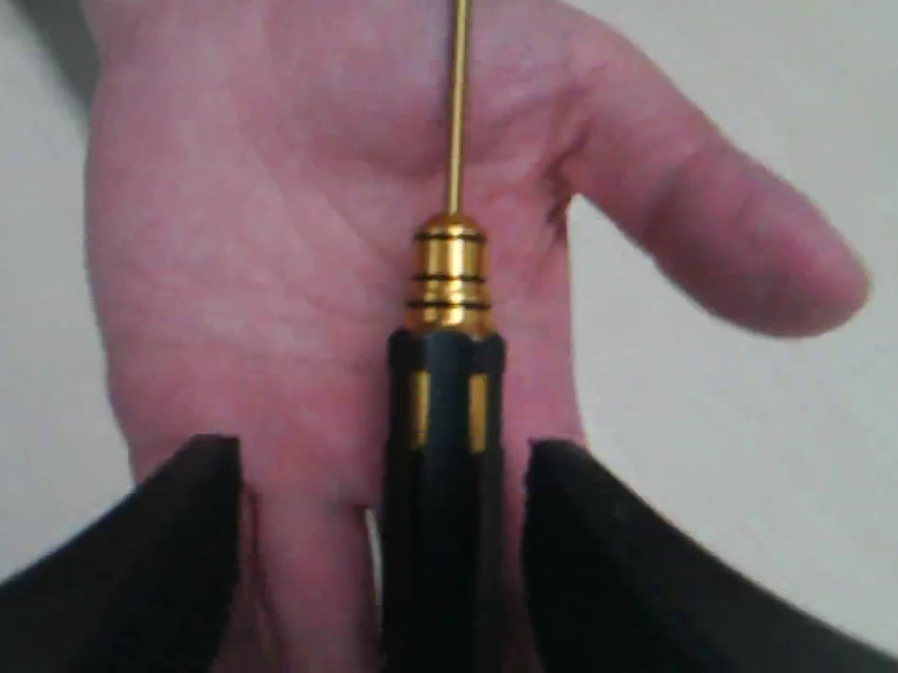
Distance from the fingertips to the screwdriver at (447, 279): 33 mm.
